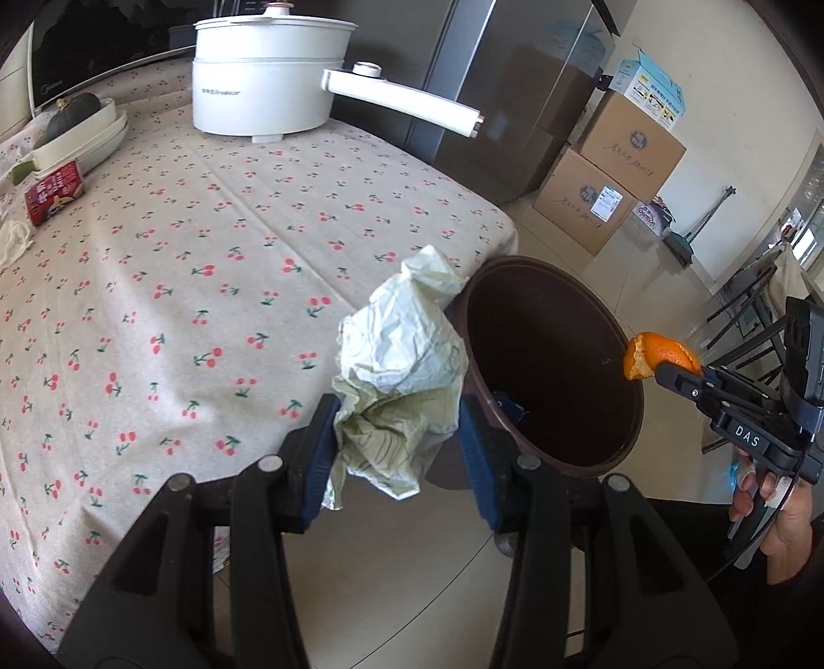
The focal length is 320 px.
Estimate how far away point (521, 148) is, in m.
0.723
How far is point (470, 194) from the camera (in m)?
0.366
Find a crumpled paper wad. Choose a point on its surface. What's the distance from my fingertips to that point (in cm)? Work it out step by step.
Where the fingertips would meet: pixel (397, 406), depth ≈ 13.1 cm
Crumpled paper wad: pixel (402, 361), depth ≈ 10.4 cm
Forward = object depth - fingertip depth = 10.4 - 13.1 = -2.7 cm
Right of the fingertips ≈ 0.2 cm
Down from the fingertips ≈ -2.3 cm
Straight-line distance = √(forward² + right² + down²) = √((-2.7)² + 0.2² + (-2.3)²) = 3.6 cm
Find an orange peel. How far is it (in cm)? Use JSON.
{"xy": [657, 355], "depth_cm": 17.8}
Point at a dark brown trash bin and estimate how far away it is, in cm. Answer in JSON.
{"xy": [562, 361], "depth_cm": 41.6}
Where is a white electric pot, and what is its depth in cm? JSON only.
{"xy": [268, 77], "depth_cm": 26.5}
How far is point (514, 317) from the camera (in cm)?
41.7
